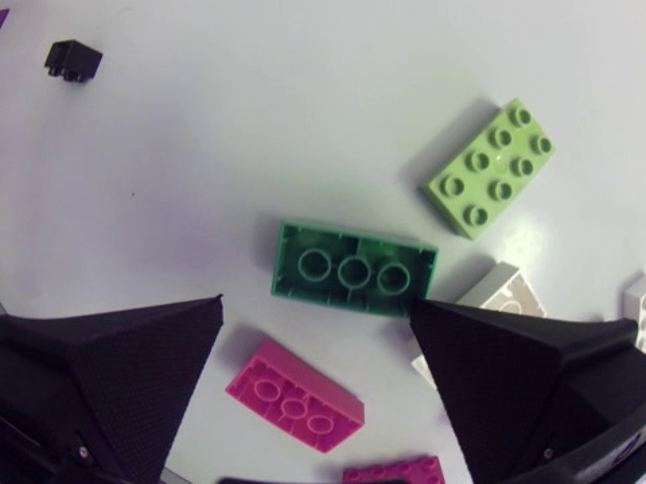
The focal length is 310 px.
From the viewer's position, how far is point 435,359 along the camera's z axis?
0.093 meters

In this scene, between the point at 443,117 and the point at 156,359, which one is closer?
the point at 156,359

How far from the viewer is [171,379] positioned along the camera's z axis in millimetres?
74

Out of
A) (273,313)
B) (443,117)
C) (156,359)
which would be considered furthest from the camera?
(273,313)

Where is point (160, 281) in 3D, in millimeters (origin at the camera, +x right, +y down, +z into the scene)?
(-90, 23, 153)

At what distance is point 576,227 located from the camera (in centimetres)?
12.6

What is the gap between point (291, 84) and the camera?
132 mm

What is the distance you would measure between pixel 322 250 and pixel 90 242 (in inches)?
6.00

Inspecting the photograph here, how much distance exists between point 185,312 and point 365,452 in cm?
14.8

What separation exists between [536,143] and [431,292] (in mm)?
85

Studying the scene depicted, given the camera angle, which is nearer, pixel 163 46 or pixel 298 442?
pixel 163 46

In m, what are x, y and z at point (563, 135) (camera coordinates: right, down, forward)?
(0.131, -0.056, 0.121)

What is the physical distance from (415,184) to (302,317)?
83 millimetres

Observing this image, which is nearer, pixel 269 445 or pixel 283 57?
pixel 283 57

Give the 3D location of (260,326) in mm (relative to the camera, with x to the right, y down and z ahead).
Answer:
(-32, 43, 150)

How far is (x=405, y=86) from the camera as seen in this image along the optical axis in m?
0.127

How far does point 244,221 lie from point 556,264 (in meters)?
0.166

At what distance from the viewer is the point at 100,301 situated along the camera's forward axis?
16.1 cm

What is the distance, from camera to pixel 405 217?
5.34 inches

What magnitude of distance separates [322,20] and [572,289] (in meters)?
0.201

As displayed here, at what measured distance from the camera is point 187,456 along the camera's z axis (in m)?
0.173

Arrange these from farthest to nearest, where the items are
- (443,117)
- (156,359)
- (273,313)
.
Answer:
1. (273,313)
2. (443,117)
3. (156,359)

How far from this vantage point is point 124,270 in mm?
155
